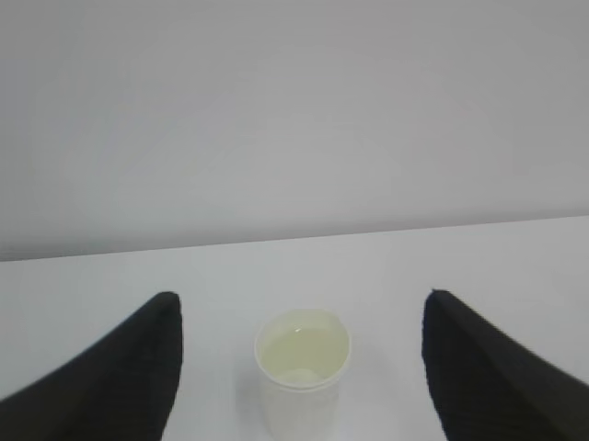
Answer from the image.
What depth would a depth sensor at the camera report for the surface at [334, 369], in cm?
32.8

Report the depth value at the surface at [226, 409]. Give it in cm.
36.5

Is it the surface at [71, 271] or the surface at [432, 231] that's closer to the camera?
surface at [71, 271]

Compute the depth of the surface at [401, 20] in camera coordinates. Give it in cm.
46.6

